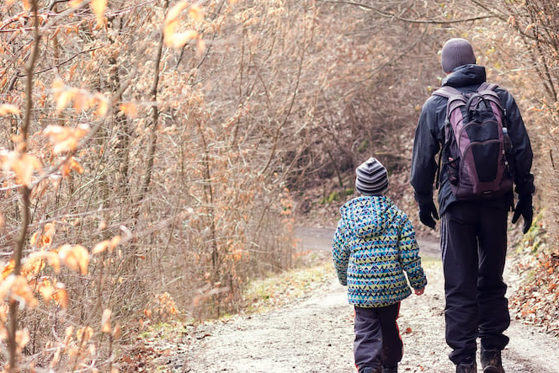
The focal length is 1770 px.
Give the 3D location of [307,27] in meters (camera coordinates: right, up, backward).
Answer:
(0.53, 2.97, -33.04)

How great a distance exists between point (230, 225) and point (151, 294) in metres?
7.76

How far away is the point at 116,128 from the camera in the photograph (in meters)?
15.7

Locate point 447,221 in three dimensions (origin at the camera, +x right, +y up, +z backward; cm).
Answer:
(121, -25, -1269)

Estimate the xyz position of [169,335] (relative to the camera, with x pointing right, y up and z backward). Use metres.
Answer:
(-1.34, -1.82, -21.62)

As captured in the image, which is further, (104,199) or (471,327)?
(104,199)

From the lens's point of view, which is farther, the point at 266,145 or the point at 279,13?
the point at 266,145

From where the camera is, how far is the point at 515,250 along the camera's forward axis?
33.7 m

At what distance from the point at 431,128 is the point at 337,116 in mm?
51349

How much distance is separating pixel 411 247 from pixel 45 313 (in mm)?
3167

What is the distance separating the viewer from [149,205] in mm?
20662

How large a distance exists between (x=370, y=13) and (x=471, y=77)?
37.2 metres

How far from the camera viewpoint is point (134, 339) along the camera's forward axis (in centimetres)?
1889

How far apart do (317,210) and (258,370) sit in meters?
48.5

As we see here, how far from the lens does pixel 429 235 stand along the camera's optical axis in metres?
47.9

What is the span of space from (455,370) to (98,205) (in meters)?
3.21

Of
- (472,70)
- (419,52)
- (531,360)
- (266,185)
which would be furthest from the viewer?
(419,52)

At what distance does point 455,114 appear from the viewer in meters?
12.2

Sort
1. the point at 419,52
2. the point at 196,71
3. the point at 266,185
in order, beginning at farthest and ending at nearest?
the point at 419,52 → the point at 266,185 → the point at 196,71

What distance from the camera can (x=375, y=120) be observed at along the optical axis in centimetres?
6208

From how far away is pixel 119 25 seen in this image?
2096cm

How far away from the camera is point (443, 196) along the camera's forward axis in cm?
1271

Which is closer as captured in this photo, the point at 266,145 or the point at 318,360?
the point at 318,360
